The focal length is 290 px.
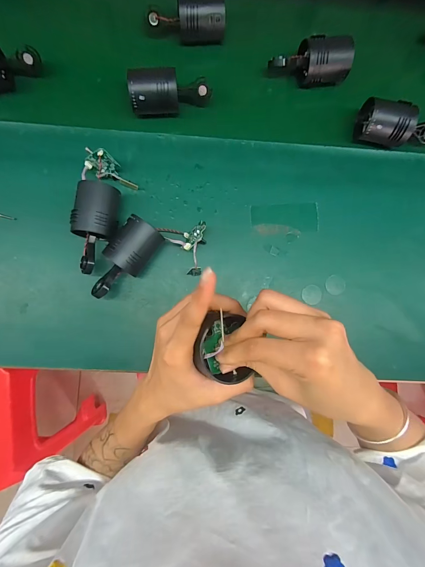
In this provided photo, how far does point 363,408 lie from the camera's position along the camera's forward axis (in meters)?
0.217

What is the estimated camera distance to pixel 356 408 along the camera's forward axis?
0.214 m

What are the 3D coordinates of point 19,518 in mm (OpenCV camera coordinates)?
(-185, 225, 277)

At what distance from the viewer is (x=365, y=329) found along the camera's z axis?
0.428 metres

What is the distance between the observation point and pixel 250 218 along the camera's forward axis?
0.429 metres

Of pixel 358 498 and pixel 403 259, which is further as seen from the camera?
pixel 403 259

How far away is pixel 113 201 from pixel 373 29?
2.972 feet

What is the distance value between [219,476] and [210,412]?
148 mm

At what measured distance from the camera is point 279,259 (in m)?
0.424

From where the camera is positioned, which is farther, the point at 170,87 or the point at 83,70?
the point at 83,70

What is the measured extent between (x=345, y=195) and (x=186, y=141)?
0.829 feet

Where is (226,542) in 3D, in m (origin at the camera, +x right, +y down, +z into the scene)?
(0.010, 0.177, 0.198)

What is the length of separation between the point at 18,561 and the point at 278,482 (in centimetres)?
20.7

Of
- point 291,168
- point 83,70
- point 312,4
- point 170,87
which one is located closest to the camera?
point 170,87

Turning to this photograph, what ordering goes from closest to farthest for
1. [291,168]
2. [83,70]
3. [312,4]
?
1. [291,168]
2. [83,70]
3. [312,4]

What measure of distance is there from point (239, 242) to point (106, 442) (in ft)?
0.997

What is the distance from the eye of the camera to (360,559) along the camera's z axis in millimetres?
186

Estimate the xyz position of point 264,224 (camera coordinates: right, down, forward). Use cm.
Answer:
(7.7, -8.8, 43.0)

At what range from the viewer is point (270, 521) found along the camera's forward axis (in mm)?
209

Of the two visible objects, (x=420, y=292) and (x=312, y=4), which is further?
(x=312, y=4)

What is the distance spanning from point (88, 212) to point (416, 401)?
144.0cm

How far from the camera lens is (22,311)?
0.399m

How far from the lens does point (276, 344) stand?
0.191 metres
